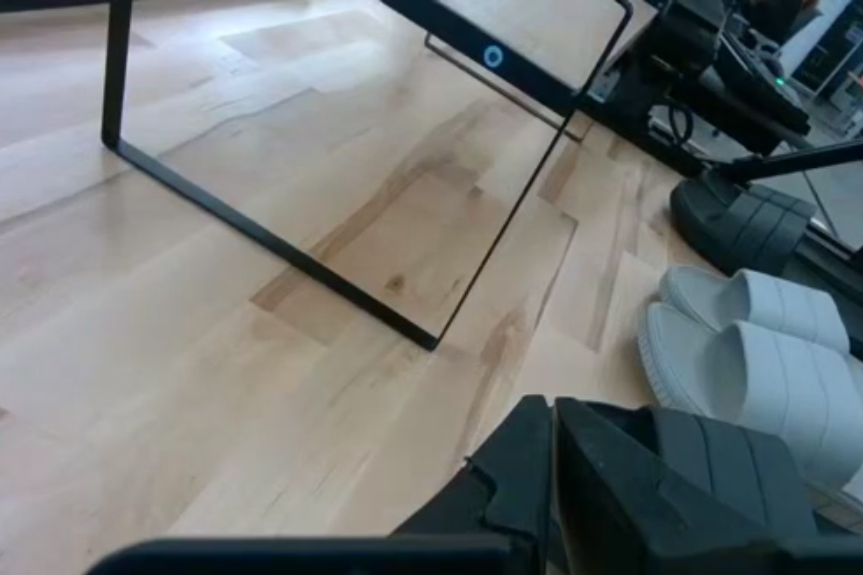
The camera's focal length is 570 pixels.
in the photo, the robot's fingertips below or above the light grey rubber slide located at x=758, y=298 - below
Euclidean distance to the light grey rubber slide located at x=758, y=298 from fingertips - 0.358 m
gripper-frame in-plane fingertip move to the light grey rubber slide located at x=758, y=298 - right: 0.180 m, down: 0.071 m
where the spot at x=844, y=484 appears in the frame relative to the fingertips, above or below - below
